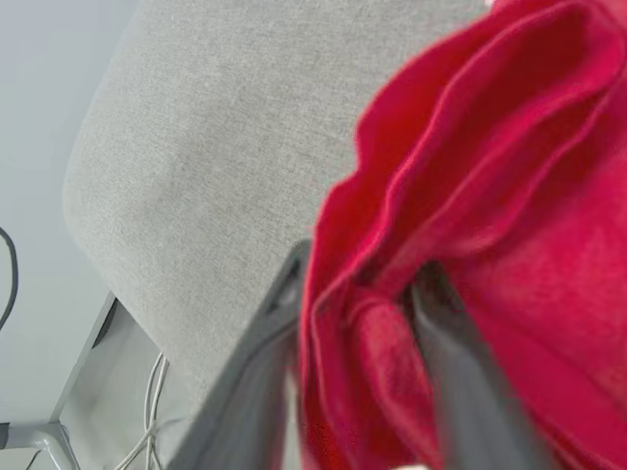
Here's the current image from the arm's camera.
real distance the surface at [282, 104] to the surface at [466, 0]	11.0 centimeters
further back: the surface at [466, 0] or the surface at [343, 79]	The surface at [343, 79]
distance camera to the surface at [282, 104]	24.5 centimeters
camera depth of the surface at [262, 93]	26.1 centimeters
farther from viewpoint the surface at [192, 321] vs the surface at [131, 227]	The surface at [131, 227]
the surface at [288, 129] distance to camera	23.7 centimeters
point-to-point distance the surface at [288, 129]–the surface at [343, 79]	4.1 centimeters
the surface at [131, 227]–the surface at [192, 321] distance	11.7 centimeters
